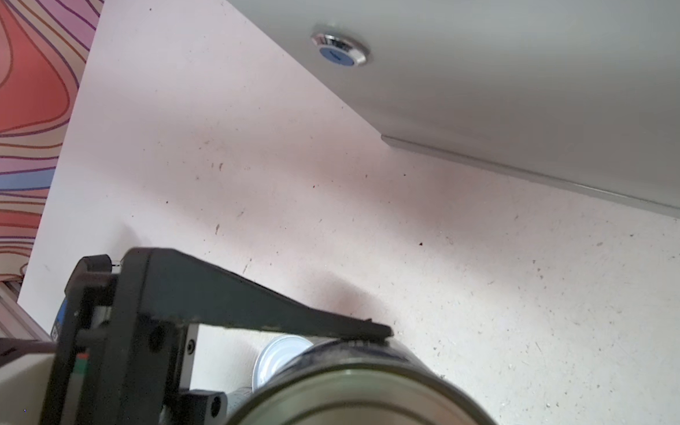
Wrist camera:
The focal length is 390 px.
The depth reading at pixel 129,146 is 51 centimetres.
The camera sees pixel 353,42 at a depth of 16 centimetres.
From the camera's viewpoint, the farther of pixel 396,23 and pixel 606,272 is pixel 606,272.
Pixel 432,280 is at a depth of 31 centimetres.
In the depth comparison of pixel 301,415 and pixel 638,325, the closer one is pixel 301,415.
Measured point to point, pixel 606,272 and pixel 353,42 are 23 centimetres apart.
